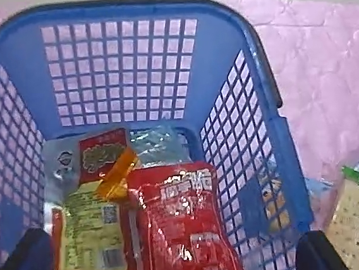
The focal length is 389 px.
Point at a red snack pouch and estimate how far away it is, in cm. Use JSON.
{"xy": [189, 233], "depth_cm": 22.2}
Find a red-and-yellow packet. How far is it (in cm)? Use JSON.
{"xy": [90, 243], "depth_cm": 26.9}
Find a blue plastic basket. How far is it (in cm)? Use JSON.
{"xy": [127, 21], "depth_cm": 25.5}
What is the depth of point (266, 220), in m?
0.217
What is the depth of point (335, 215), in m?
0.300
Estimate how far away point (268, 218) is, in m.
0.215
